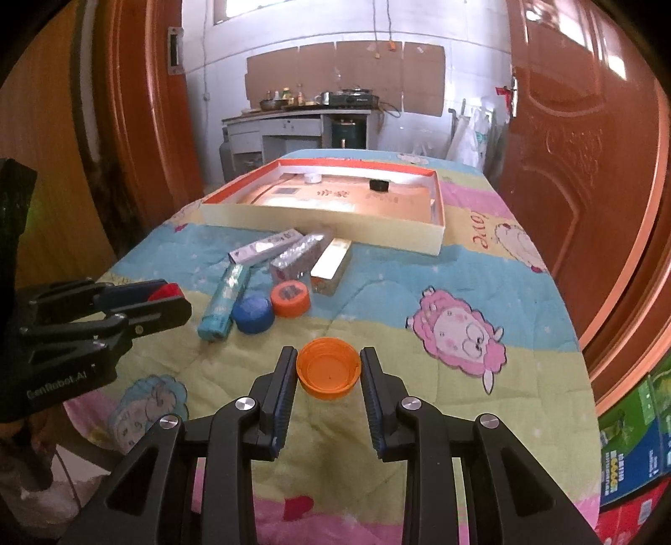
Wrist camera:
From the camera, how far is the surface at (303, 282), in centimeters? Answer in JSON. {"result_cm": 22.1}
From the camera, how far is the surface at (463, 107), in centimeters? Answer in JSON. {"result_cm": 151.4}
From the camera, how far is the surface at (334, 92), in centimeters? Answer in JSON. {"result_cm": 174.8}
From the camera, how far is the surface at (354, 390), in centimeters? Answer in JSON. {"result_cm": 14.3}
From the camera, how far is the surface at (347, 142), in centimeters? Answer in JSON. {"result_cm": 167.0}
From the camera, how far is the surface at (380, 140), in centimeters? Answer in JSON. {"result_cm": 187.0}
